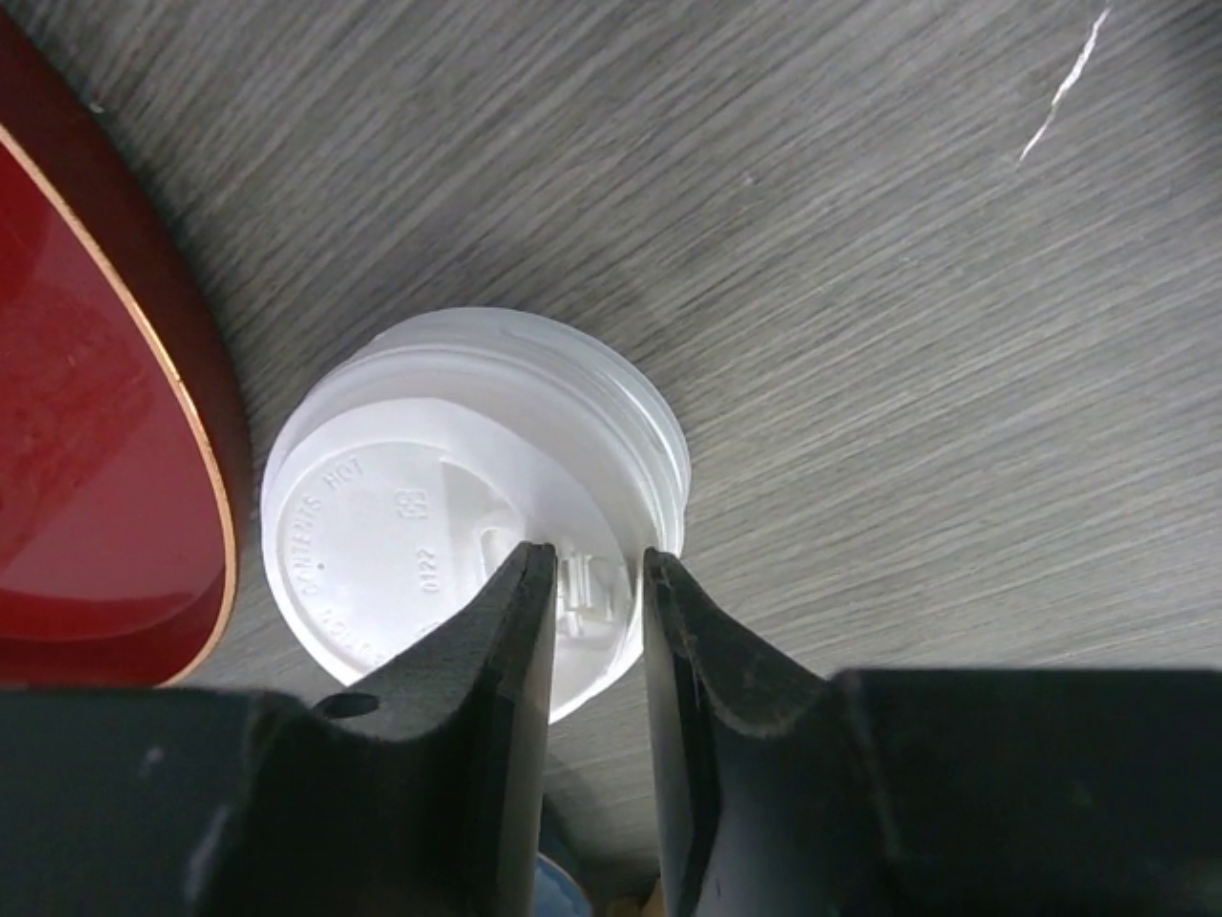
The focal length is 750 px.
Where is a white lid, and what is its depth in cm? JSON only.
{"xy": [396, 507], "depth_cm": 14.3}
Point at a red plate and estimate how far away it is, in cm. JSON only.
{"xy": [125, 459], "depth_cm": 20.9}
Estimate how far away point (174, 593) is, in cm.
24.8
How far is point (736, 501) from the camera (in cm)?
18.9
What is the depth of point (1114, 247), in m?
0.134
